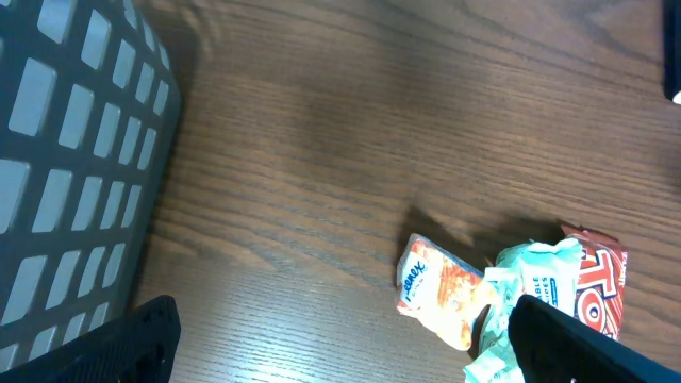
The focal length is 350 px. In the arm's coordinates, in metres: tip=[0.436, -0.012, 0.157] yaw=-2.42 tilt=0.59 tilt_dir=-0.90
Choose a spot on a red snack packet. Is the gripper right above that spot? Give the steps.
Red snack packet: at (599, 301)
Where the gripper would land: (333, 267)
Offset right in the picture ≈ 0.186 m
Offset up in the picture ≈ -0.020 m
Picture right, in the arm's axes = (cos(yaw), sin(yaw)) = (cos(-2.42), sin(-2.42)) = (-0.751, -0.661)
Picture up, in the arm's axes = (-sin(yaw), cos(yaw)) = (0.661, -0.751)
Move = offset right * picture right + offset up * picture up = 0.186 * (-0.751, -0.661) + (-0.020) * (0.661, -0.751) = (-0.153, -0.108) m
Goal = tip + move = (0.436, -0.012) + (-0.153, -0.108) = (0.283, -0.120) m
Distance to move = sqrt((-0.153)^2 + (-0.108)^2) = 0.187 m
Lined up (within 0.02 m)? 0.187 >= 0.02, so no
